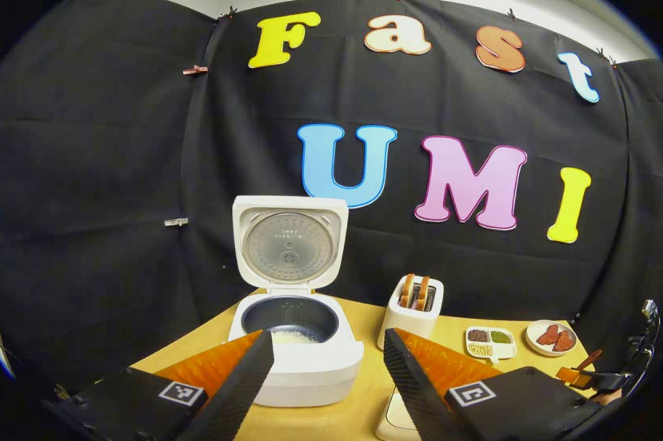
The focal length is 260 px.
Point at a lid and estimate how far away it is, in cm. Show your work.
Pixel: (289, 227)
Edges: (234, 243), (343, 243)
Size in pixels = 343 − 234 = 109 px
Physical size ≈ 23.9 cm
Depth = focal length × physical size ÷ size in pixels = 260 × 23.9 ÷ 109 = 57.0 cm
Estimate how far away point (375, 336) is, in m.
0.629
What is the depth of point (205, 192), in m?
0.963
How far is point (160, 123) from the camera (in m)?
0.775
